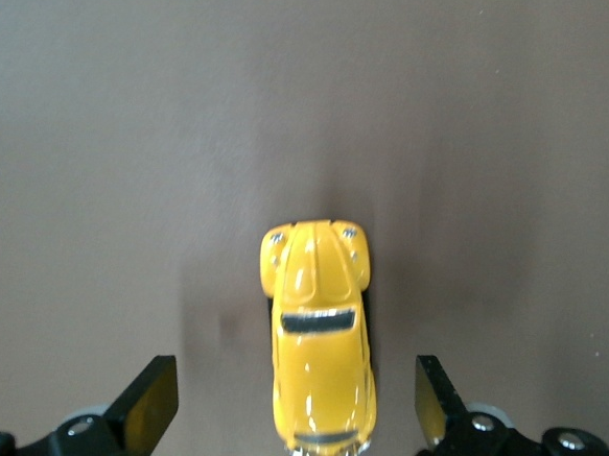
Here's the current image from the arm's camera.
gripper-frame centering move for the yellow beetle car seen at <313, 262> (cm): right: 0.7; up: 4.0
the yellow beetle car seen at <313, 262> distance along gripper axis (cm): 0.5
